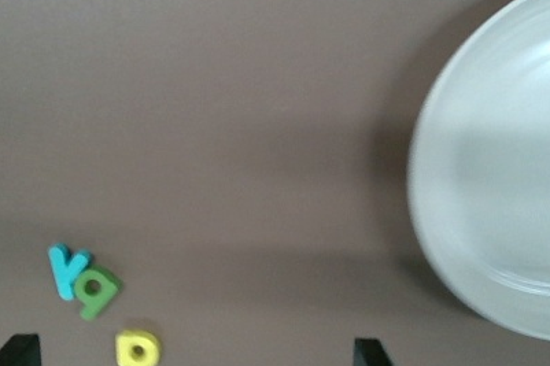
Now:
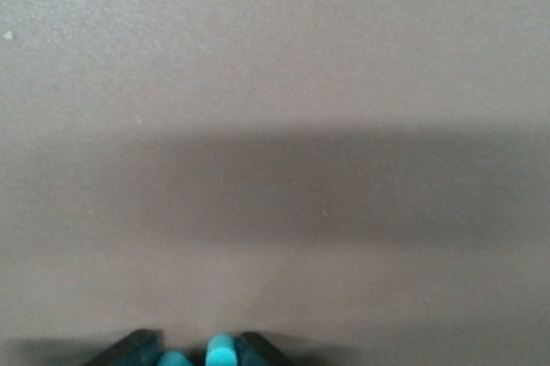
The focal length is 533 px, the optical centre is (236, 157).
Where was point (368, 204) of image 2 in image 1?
[132, 203]
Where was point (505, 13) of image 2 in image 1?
[192, 128]
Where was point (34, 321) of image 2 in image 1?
out of view
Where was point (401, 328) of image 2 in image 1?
[147, 259]
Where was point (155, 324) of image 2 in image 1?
[40, 246]
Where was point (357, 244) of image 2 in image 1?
[128, 220]
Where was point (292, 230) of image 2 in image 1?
[100, 211]
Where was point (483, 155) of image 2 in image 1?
[182, 187]
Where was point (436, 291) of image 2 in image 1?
[162, 244]
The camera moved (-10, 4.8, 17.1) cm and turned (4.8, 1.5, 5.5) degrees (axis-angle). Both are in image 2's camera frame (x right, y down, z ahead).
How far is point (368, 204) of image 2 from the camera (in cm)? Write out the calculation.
Same point in image 1: (132, 203)
Lens distortion: small
Corrected for the turn = (132, 203) rotated by (-4.8, -1.5, -5.5) degrees = (123, 259)
Shift in x = 123 − 368 = -245 px
Pixels from centre = 123 − 236 = -113 px
Depth = (focal length × move right − pixels from centre × move ahead) / shift = (533 × (-10) − (-113) × 17.1) / (-245) = (-5330 − (-1932.3)) / (-245) = -3397.7 / (-245) = 13.9 cm
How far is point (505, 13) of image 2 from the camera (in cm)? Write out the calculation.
Same point in image 1: (192, 128)
Lens distortion: small
Corrected for the turn = (192, 128) rotated by (-4.8, -1.5, -5.5) degrees = (178, 178)
Shift in x = 178 − 505 = -327 px
Pixels from centre = 178 − 236 = -58 px
Depth = (focal length × move right − pixels from centre × move ahead) / shift = (533 × (-10) − (-58) × 17.1) / (-327) = (-5330 − (-991.8)) / (-327) = -4338.2 / (-327) = 13.3 cm
